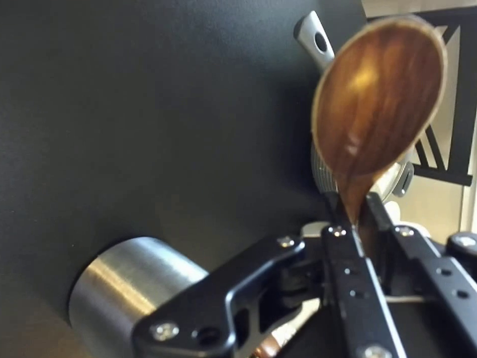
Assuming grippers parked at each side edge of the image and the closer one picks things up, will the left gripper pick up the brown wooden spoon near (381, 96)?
No
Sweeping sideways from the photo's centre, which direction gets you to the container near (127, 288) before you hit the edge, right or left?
Left
